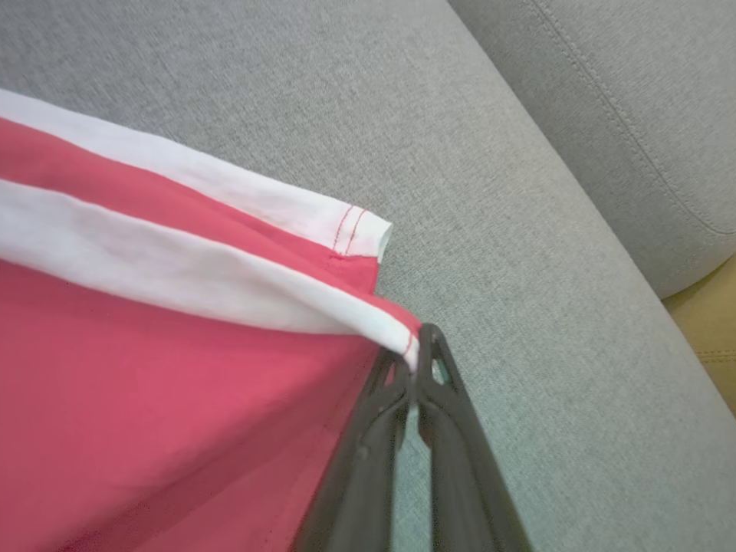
Give the depth of the surface at 152,81 relative to the camera. Reply in plain English. Answer: The z-distance from the camera to the surface at 152,81 is 16.7 centimetres.
Do you think the surface at 189,105 or the surface at 543,116 is closer to the camera? Reply in plain English. Answer: Comparing how far the surface at 189,105 and the surface at 543,116 are from the camera, the nearer is the surface at 189,105.
Who's closer to the camera, the surface at 578,305 or the surface at 524,66? Reply in plain English. Answer: Comparing the surface at 578,305 and the surface at 524,66, the smaller distance from the camera belongs to the surface at 578,305.
distance camera the surface at 585,481
Reply in plain English. Answer: The depth of the surface at 585,481 is 15.9 centimetres.
How far apart, point to point, are the surface at 578,305 and the surface at 152,81? Reply in plain English. Answer: The straight-line distance between the surface at 578,305 and the surface at 152,81 is 22.4 centimetres.
the depth at the surface at 475,346? Reply in plain English. Answer: The depth of the surface at 475,346 is 16.5 centimetres.
